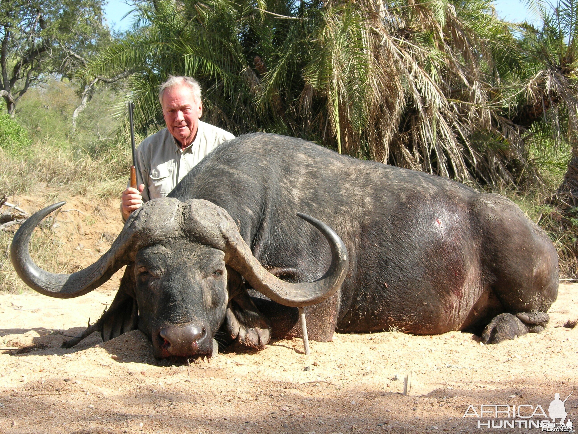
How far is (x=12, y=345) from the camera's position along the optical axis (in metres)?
4.45

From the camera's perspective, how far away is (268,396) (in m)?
3.12

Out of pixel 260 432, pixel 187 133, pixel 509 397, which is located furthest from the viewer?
pixel 187 133

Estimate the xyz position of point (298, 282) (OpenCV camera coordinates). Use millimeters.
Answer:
(72, 528, 4273)

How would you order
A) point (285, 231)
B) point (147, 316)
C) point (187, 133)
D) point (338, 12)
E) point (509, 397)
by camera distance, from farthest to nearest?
1. point (338, 12)
2. point (187, 133)
3. point (285, 231)
4. point (147, 316)
5. point (509, 397)

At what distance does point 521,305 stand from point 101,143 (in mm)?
9364

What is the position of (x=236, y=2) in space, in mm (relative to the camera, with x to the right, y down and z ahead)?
(-961, -3890, 9680)

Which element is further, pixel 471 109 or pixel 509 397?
pixel 471 109

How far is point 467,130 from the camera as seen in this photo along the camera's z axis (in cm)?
975

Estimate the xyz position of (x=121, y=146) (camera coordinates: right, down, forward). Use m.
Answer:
(-3.50, -1.47, 11.13)

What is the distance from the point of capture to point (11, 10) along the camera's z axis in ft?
66.5

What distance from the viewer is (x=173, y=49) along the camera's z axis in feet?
32.2

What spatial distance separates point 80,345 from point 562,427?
3.49 metres

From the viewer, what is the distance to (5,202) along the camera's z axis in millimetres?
8453

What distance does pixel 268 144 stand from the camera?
4.92m

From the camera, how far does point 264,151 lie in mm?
4816

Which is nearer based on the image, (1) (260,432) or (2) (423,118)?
(1) (260,432)

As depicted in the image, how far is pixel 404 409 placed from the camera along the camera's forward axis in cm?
290

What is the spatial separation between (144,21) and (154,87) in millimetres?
2006

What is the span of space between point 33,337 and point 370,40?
6704mm

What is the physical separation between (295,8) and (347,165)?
18.4 feet

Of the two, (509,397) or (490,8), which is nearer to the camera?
(509,397)

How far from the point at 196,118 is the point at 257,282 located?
2.53 metres
